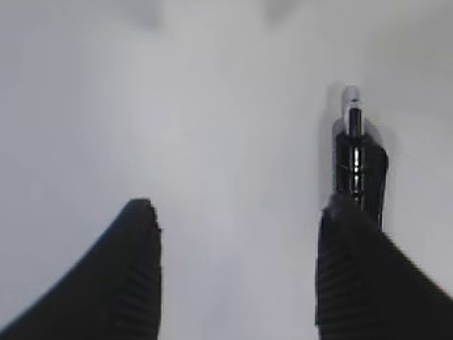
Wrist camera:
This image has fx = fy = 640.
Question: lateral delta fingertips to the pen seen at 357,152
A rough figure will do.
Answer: I'd say 4 centimeters to the right.

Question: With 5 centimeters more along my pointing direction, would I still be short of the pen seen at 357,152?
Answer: Yes.

